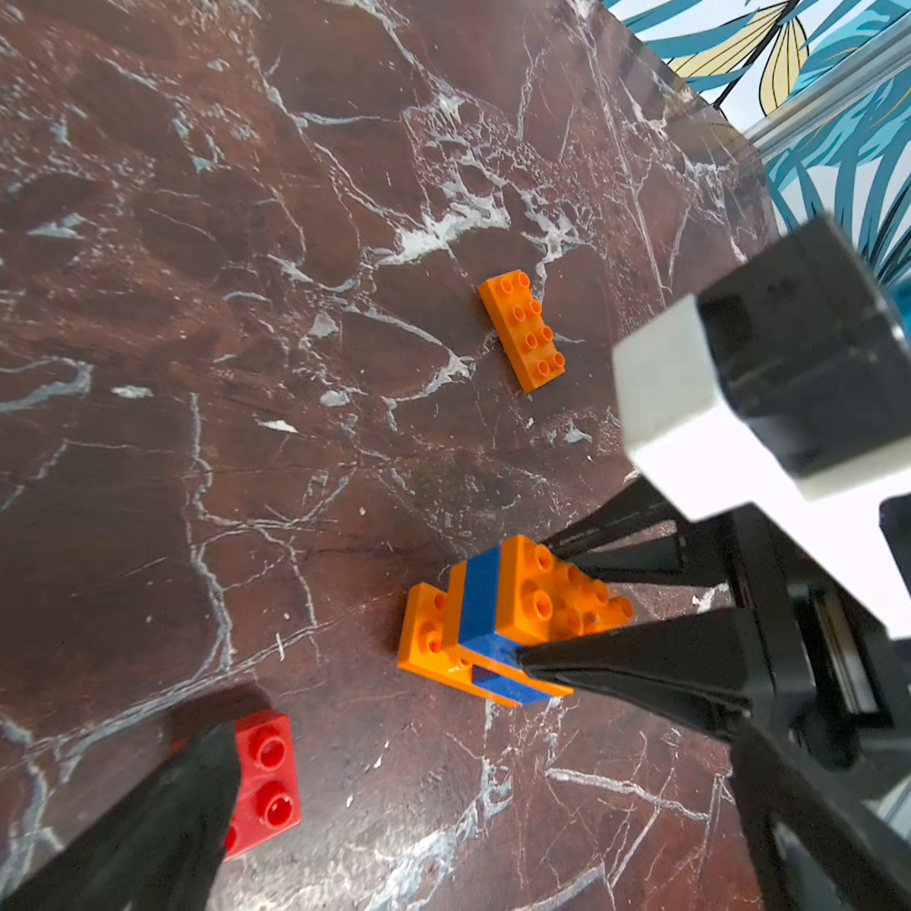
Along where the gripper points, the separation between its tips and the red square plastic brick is three centimetres.
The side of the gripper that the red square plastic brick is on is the left.
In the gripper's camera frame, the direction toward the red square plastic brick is down.
